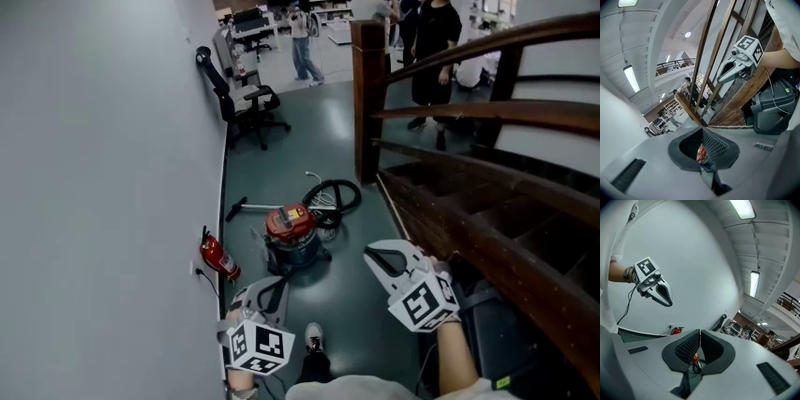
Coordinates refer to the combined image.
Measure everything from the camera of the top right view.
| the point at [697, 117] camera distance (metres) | 1.44 |
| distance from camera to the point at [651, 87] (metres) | 2.21 |
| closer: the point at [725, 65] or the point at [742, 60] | point at [742, 60] |
